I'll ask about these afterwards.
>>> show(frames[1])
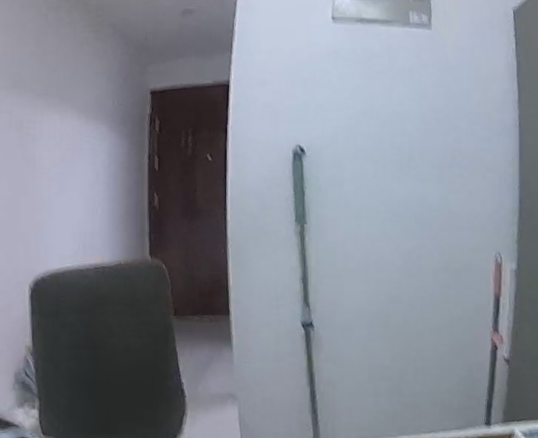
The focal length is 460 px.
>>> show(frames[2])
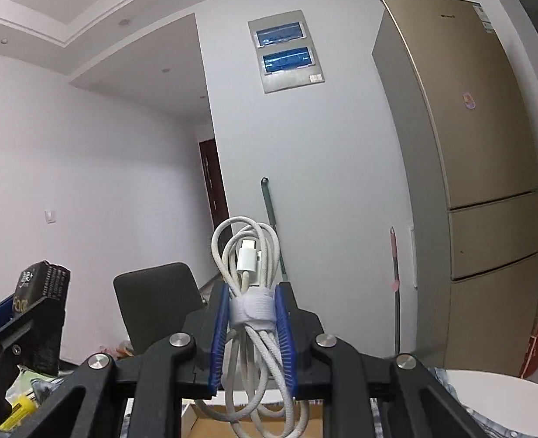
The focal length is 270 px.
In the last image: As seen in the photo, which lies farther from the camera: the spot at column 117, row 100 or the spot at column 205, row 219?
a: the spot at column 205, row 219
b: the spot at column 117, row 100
a
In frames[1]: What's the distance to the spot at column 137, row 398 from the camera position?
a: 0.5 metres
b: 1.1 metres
b
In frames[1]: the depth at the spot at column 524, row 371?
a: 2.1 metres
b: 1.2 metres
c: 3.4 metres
b
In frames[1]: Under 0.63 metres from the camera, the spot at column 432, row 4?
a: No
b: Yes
a
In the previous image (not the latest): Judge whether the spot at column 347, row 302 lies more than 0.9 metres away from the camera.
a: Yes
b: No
a
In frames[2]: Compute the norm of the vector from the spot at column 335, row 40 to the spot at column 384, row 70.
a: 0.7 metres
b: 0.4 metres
b
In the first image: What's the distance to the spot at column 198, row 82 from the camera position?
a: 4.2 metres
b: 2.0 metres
a
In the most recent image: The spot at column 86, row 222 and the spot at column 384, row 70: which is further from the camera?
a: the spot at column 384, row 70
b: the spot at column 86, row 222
b
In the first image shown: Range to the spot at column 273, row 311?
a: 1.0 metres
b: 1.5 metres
b
